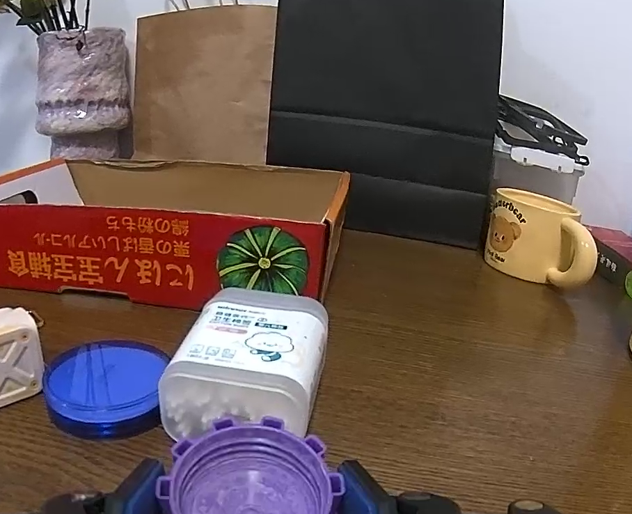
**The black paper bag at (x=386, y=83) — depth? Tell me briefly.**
55.3 centimetres.

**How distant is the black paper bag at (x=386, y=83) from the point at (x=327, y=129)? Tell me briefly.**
About 8.5 centimetres apart.

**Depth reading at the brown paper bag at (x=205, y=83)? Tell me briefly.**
Depth: 63.1 centimetres.

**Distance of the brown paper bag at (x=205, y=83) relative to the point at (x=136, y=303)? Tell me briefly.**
Best guess: 38.1 centimetres.

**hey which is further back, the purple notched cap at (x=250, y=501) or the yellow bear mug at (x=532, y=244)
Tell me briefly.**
the yellow bear mug

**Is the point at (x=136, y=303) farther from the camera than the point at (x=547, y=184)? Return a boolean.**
false

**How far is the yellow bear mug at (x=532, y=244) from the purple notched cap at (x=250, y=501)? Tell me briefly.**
~43.1 centimetres

